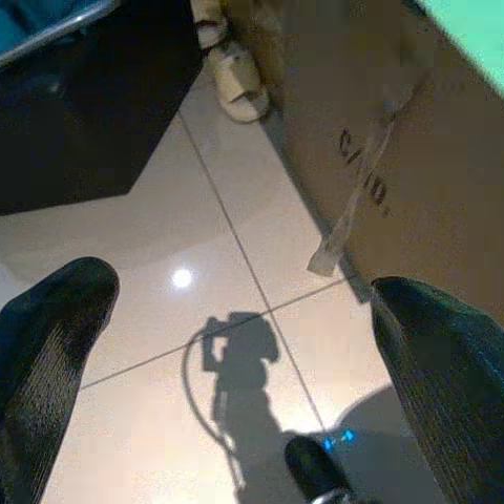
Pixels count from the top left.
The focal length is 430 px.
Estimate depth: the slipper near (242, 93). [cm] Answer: 86 cm
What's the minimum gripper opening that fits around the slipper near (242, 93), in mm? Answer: 88 mm
